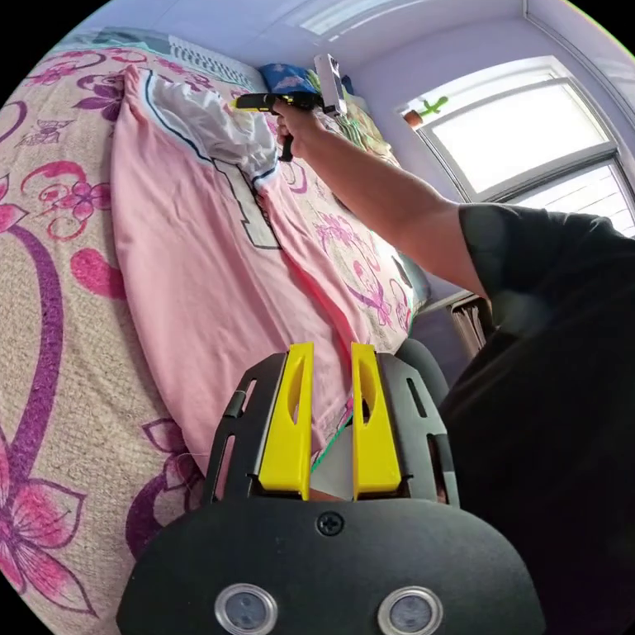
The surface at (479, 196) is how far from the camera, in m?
1.162 meters

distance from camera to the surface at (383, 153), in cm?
96.9 centimeters

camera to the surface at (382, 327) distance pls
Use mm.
566 millimeters

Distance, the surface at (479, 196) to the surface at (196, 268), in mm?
1655 millimeters

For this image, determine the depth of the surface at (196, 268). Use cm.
22.8 centimeters

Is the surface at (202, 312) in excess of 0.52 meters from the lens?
nope

